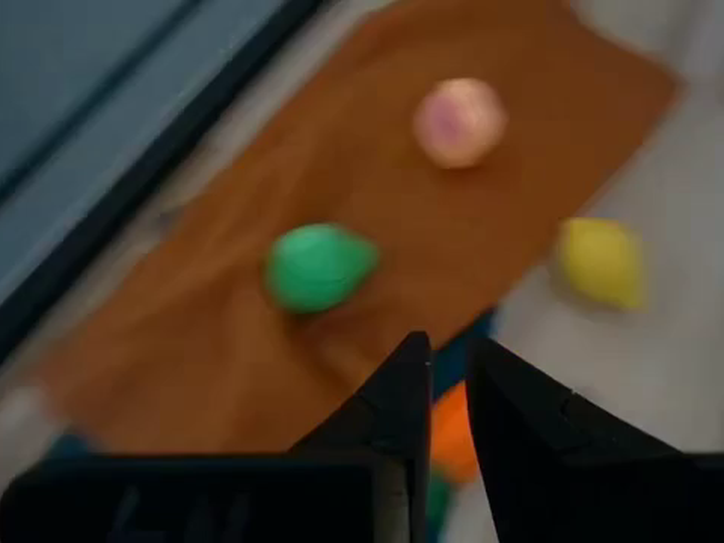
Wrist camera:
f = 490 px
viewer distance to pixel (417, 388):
8 cm.
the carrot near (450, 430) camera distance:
24 cm.
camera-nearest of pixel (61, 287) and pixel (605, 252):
Pixel (605, 252).
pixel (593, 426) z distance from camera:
6 cm.
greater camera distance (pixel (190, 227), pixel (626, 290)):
Pixel (190, 227).
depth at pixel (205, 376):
30 cm.
